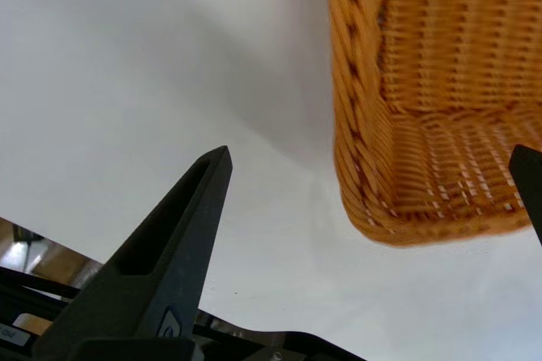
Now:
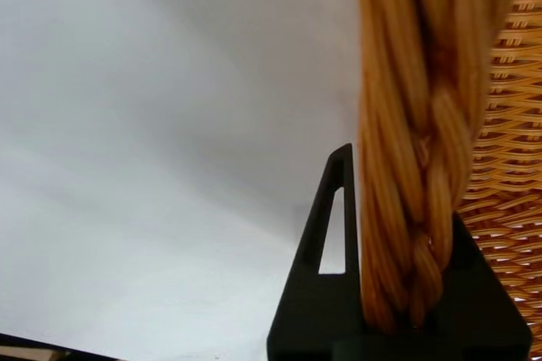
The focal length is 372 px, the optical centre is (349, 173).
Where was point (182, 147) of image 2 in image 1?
[222, 71]
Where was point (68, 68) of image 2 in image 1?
[158, 11]
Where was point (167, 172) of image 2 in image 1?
[210, 92]
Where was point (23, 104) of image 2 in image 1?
[126, 37]
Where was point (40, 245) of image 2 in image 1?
[113, 155]
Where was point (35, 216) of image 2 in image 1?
[115, 128]
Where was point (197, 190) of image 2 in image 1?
[229, 108]
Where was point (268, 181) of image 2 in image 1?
[279, 102]
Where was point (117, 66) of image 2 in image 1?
[187, 11]
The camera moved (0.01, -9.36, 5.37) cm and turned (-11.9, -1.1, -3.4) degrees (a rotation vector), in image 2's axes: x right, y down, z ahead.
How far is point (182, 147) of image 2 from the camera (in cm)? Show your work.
Match in image 1: (222, 71)
Lens distortion: small
Corrected for the turn = (222, 71) rotated by (11.9, 1.1, 3.4) degrees = (229, -25)
Parallax in y = -25 - 147 = -172 px
Pixels from centre = -25 - 173 = -198 px
Depth = (focal length × move down - pixels from centre × move ahead) / parallax = (372 × (-9.36) - (-198) × 5.37) / (-172) = (-3481.92 - (-1063.26)) / (-172) = -2418.66 / (-172) = 14.1 cm
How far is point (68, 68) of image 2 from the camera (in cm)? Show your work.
Match in image 1: (158, 11)
Lens distortion: small
Corrected for the turn = (158, 11) rotated by (11.9, 1.1, 3.4) degrees = (157, -102)
Parallax in y = -102 - 68 = -170 px
Pixels from centre = -102 - 173 = -275 px
Depth = (focal length × move down - pixels from centre × move ahead) / parallax = (372 × (-9.36) - (-275) × 5.37) / (-170) = (-3481.92 - (-1476.75)) / (-170) = -2005.17 / (-170) = 11.8 cm
